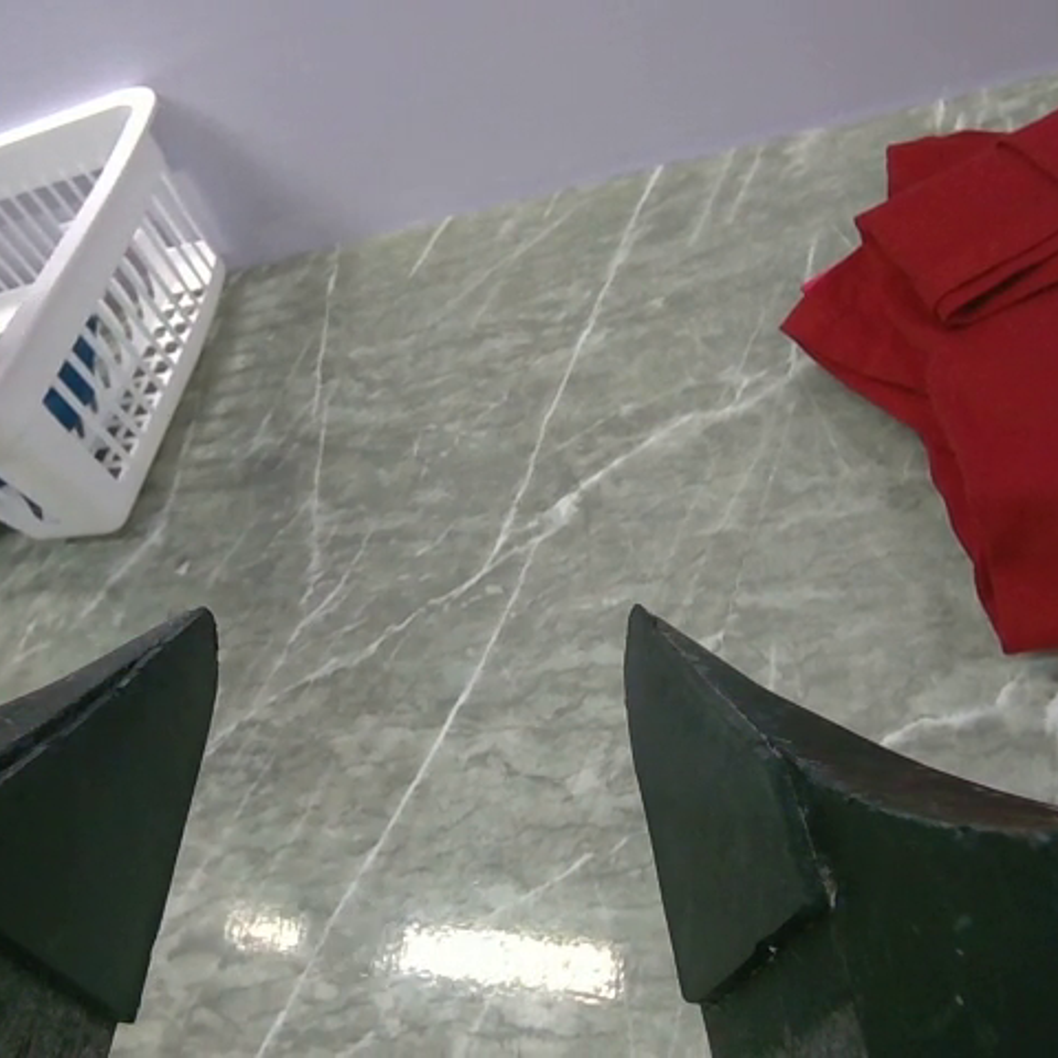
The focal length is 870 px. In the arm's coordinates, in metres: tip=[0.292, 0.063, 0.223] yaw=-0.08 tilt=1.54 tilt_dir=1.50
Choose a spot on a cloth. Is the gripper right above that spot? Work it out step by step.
Cloth: pixel (975, 318)
Going straight down, the gripper lands at: (674, 925)
Error right in the image: about 0.161 m
Error up in the image: about 0.196 m
Image right, in the arm's axes = (cos(yaw), sin(yaw)) = (cos(-0.08), sin(-0.08)) = (0.997, -0.080)
Image up, in the arm's axes = (-sin(yaw), cos(yaw)) = (0.080, 0.997)
Move = error right * image right + error up * image up = 0.161 * (0.997, -0.080) + 0.196 * (0.080, 0.997) = (0.176, 0.183) m
Target = tip + move = (0.292, 0.063) + (0.176, 0.183) = (0.468, 0.246) m
Length of the move = sqrt(0.176^2 + 0.183^2) = 0.254 m
Lined up (within 0.02 m)? 0.254 >= 0.02, so no
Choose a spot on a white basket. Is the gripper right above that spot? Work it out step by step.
White basket: pixel (5, 384)
Going straight down, the gripper lands at: (674, 925)
Error right in the image: about -0.270 m
Error up in the image: about 0.246 m
Image right, in the arm's axes = (cos(yaw), sin(yaw)) = (cos(-0.08), sin(-0.08)) = (0.997, -0.080)
Image up, in the arm's axes = (-sin(yaw), cos(yaw)) = (0.080, 0.997)
Move = error right * image right + error up * image up = -0.270 * (0.997, -0.080) + 0.246 * (0.080, 0.997) = (-0.250, 0.267) m
Target = tip + move = (0.292, 0.063) + (-0.250, 0.267) = (0.042, 0.330) m
Length of the move = sqrt((-0.250)^2 + 0.267^2) = 0.366 m
Lined up (within 0.02 m)? 0.366 >= 0.02, so no
